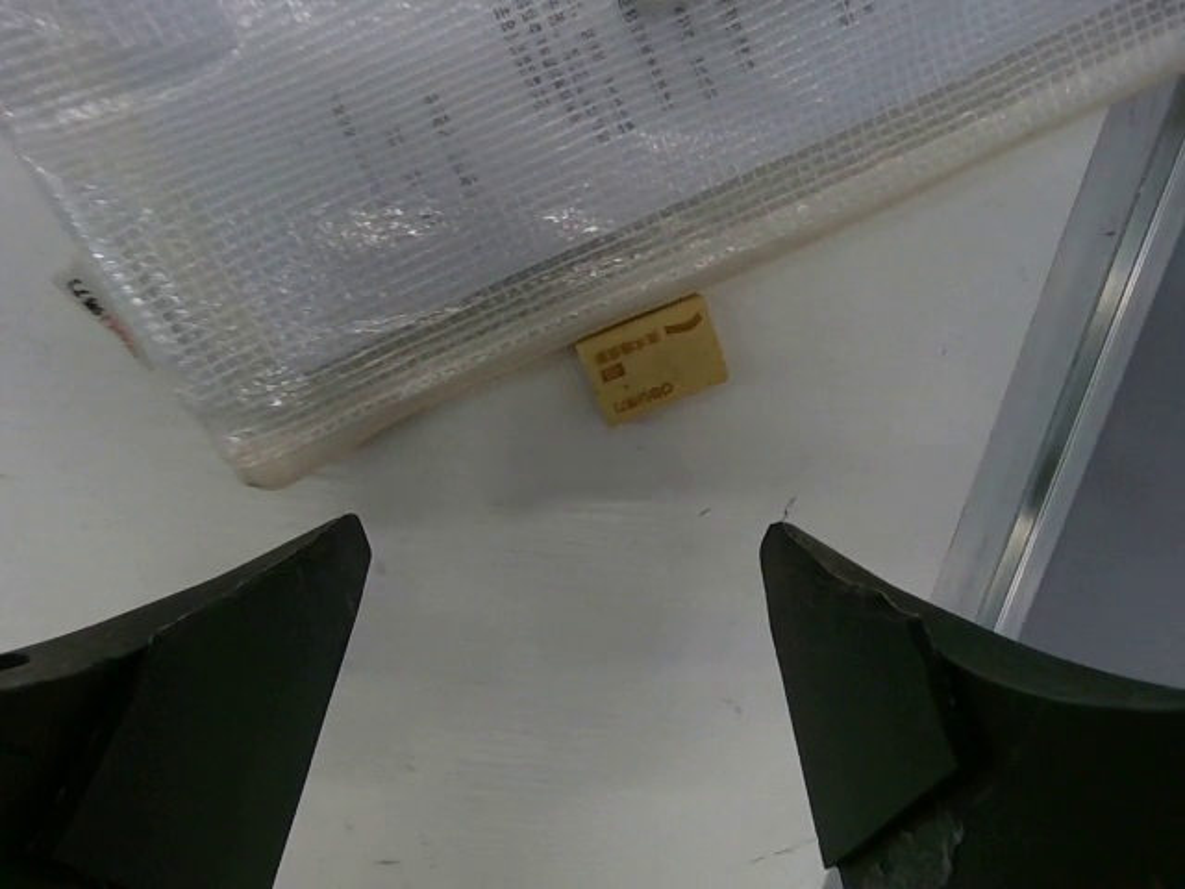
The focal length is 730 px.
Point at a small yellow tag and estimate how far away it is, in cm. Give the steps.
Location: (648, 358)
Edges: (589, 386), (716, 336)
Size in pixels = √((716 - 589)² + (386 - 336)²) = 136 px
True size ≈ 3.2 cm
Depth = focal length × true size / size in pixels = 730 × 3.2 / 136 = 17.2 cm
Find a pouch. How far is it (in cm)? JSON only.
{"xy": [517, 206], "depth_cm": 16.4}
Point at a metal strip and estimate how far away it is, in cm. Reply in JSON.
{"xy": [1056, 425], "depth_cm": 21.2}
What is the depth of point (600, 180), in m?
0.16
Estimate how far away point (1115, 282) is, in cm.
20.1
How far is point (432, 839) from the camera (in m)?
0.23
